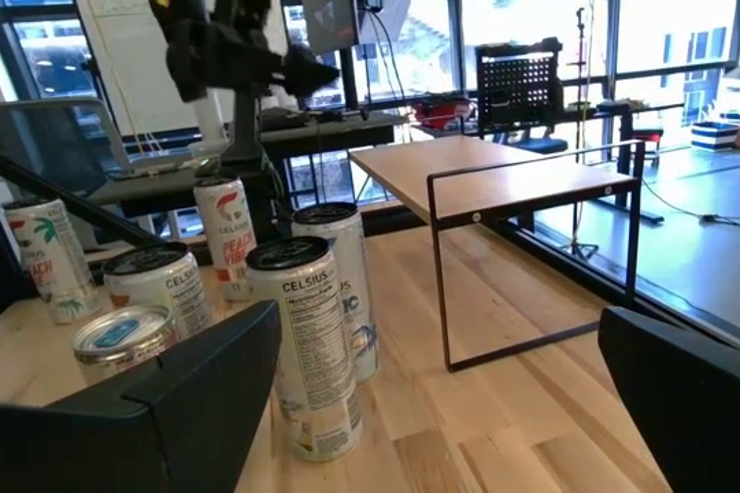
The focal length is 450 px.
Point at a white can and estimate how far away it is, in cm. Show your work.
Position in the image: (218, 191)
Edges: (208, 243), (252, 232)
Span in the image = √((252 - 208)² + (243 - 232)²) = 45 px
Real span ≈ 5.4 cm
Depth = focal length × real span / span in the image = 450 × 5.4 / 45 = 54.0 cm
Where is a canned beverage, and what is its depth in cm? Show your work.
Position in the image: (51, 252)
Edges: (31, 199), (75, 320)
Span in the image = √((75 - 31)² + (320 - 199)²) = 129 px
Real span ≈ 15.8 cm
Depth = focal length × real span / span in the image = 450 × 15.8 / 129 = 55.1 cm
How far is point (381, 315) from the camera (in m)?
0.512
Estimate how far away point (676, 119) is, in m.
4.706
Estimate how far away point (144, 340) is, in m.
0.247
